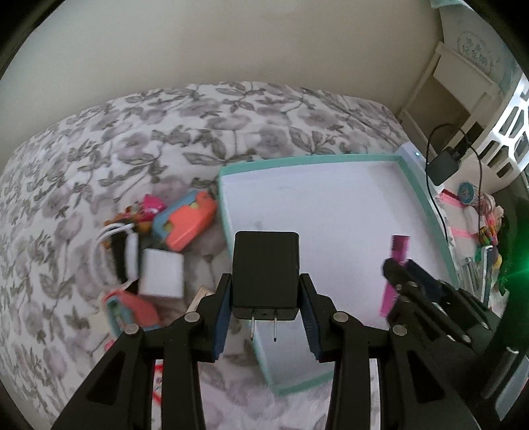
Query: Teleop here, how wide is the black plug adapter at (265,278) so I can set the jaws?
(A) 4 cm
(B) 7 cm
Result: A
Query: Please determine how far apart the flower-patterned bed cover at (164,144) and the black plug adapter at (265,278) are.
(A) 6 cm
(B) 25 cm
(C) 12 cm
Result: B
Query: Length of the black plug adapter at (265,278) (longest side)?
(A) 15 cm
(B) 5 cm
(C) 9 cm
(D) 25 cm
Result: B
